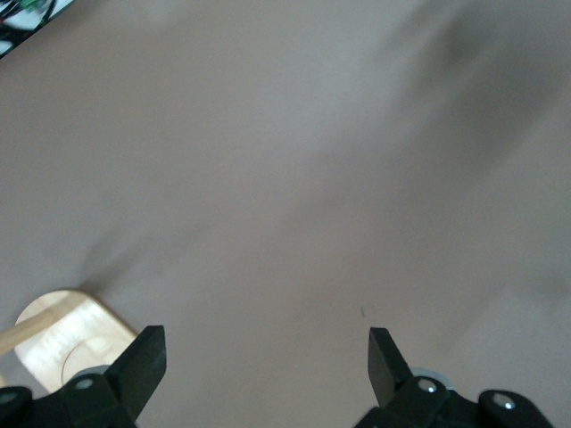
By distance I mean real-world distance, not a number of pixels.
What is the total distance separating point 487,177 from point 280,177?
39.3 centimetres

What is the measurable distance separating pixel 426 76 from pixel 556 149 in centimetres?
30.4

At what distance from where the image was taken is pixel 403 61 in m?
0.62

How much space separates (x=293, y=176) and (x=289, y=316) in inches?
9.26

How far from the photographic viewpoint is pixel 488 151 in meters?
0.65

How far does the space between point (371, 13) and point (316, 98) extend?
18.9 cm

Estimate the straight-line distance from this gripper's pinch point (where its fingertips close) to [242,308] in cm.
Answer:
41.7

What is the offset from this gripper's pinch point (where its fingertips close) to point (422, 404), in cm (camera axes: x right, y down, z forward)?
(4.9, -0.9, -6.7)

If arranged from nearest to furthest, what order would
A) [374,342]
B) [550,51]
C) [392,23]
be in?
[374,342] < [392,23] < [550,51]

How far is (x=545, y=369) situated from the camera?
661 millimetres

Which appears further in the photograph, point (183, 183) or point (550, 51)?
point (550, 51)

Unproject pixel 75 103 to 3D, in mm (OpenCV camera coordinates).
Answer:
(-329, -176, 529)

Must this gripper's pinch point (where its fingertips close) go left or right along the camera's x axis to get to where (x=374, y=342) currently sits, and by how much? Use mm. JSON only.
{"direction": "right", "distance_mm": 45}

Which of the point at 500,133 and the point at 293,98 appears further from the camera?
the point at 500,133

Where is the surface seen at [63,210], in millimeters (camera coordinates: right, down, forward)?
(-343, -11, 524)

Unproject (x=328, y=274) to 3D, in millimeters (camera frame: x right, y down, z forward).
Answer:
(69, 96, 591)

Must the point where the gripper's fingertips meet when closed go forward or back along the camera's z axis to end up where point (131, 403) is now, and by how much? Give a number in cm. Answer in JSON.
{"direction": "back", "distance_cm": 4.2}

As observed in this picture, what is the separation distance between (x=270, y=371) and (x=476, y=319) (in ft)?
1.28

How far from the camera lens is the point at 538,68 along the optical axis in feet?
2.19

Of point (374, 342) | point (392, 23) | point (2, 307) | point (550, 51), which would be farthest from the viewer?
point (550, 51)

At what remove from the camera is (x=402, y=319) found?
2.010ft

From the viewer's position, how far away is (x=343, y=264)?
1.954 feet

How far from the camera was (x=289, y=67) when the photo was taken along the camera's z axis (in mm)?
586

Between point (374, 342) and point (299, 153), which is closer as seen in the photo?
point (374, 342)

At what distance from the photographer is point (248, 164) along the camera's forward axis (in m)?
0.57

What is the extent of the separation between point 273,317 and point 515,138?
0.56m

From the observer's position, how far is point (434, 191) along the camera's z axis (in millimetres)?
626
